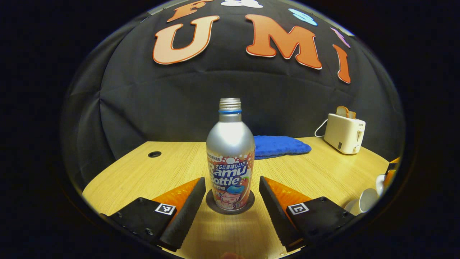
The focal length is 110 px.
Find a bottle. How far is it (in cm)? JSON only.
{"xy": [230, 144], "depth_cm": 10.8}
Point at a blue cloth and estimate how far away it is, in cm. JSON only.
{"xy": [274, 146], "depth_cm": 34.2}
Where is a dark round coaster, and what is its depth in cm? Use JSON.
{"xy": [210, 199], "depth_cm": 16.6}
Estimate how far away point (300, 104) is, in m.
0.428
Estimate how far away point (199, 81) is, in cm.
34.5
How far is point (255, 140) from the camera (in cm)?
38.7
